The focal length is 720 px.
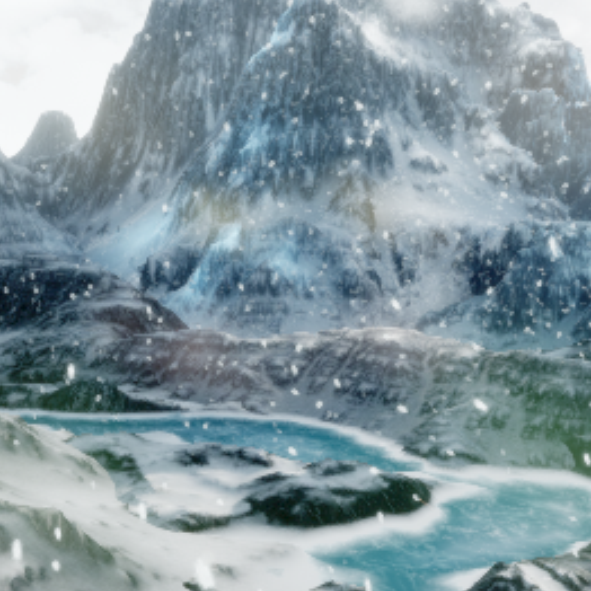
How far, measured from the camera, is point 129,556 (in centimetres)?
616

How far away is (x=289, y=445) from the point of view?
12.6 meters

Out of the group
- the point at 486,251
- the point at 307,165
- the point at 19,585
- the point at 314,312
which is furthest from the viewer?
the point at 307,165

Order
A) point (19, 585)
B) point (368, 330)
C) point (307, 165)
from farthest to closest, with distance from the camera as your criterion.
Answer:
point (307, 165)
point (368, 330)
point (19, 585)

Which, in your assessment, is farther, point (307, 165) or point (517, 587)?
point (307, 165)

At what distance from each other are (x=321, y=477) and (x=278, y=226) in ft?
64.5

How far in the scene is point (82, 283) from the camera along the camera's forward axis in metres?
19.3

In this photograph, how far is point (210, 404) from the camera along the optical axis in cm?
1416

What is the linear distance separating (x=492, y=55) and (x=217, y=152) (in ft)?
76.6

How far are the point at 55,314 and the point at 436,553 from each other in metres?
12.3

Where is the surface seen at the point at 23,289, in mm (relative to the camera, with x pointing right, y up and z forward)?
(-7120, 182, 19031)

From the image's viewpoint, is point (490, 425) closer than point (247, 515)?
No

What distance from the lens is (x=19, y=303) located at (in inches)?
737

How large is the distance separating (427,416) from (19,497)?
7724 mm

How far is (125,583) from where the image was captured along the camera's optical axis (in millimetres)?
5636

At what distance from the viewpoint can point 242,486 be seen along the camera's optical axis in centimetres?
890

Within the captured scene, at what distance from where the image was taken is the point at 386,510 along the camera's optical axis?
27.9 ft

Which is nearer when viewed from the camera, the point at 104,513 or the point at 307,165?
the point at 104,513

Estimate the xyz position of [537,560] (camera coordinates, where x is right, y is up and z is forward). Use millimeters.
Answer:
(2290, -2483, 6859)

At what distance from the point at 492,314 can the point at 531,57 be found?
2778 cm

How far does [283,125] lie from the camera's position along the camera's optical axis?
3779 centimetres

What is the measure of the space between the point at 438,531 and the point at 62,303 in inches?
508

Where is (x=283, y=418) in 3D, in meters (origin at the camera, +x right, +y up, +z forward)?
(-0.22, -2.29, 13.69)
